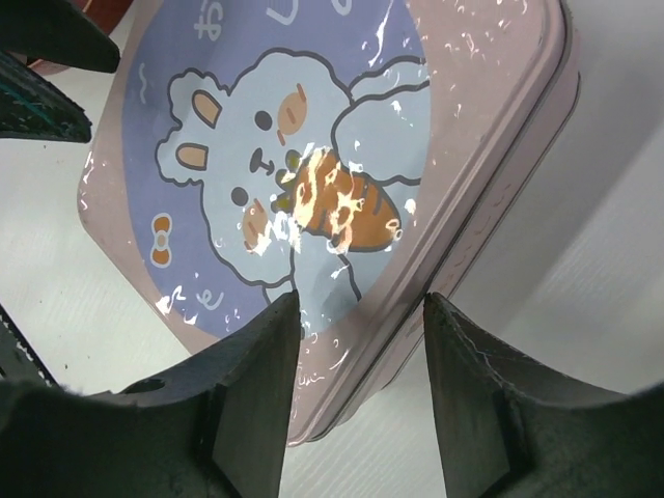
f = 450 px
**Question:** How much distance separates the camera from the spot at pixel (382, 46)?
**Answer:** 146 mm

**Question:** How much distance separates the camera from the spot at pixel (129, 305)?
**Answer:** 321 mm

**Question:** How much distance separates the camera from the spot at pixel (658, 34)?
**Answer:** 156 mm

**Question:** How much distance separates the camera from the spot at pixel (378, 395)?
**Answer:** 224 mm

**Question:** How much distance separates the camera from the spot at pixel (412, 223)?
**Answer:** 138 mm

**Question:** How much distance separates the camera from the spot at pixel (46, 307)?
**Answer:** 373 mm

